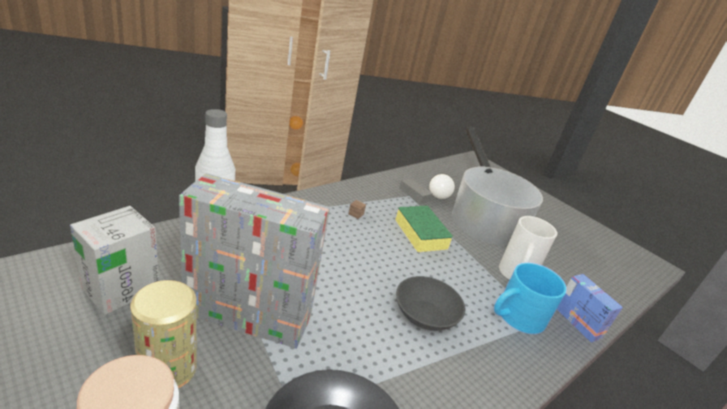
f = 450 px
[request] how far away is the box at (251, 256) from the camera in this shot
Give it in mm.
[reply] Approximately 560 mm.
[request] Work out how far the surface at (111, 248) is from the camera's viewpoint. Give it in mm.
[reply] 574 mm from the camera.
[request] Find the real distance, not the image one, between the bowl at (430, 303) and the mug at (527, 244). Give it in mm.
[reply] That's roughly 211 mm.
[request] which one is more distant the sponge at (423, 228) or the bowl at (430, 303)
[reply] I'd go with the sponge.
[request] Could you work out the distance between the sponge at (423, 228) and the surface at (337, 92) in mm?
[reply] roughly 1180 mm
